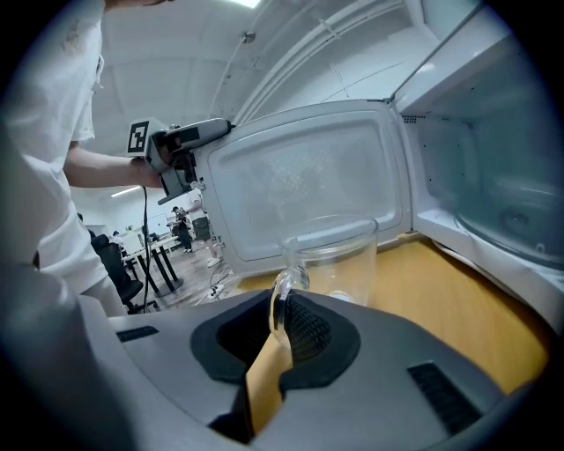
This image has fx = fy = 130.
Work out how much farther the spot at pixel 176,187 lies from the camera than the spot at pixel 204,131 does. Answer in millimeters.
About 28 mm.

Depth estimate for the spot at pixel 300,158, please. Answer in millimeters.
About 186 mm.

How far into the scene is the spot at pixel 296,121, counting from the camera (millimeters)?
About 170 mm.

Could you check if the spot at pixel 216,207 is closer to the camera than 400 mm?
Yes.

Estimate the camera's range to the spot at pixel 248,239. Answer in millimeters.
About 217 mm.

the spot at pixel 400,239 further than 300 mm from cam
No.

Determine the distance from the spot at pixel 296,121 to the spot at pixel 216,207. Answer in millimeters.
About 186 mm.

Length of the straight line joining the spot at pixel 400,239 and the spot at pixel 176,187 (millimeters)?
About 404 mm.

